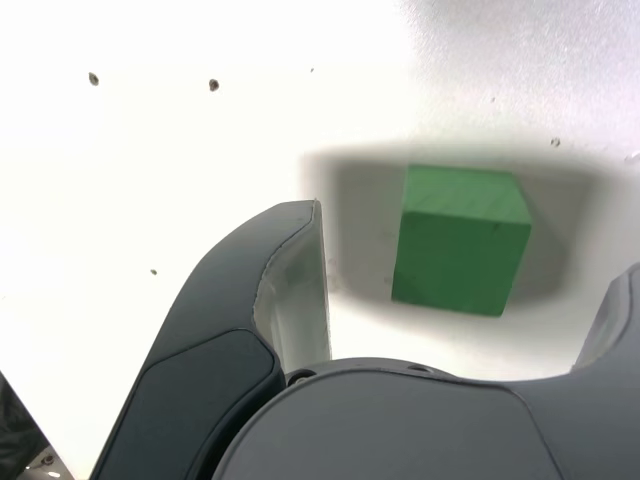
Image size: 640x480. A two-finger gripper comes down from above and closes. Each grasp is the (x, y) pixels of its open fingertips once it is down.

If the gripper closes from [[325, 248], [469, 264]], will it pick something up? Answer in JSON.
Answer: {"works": false, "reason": "finger_hits_object"}

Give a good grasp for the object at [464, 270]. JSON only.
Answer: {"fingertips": [[374, 213], [535, 232]]}

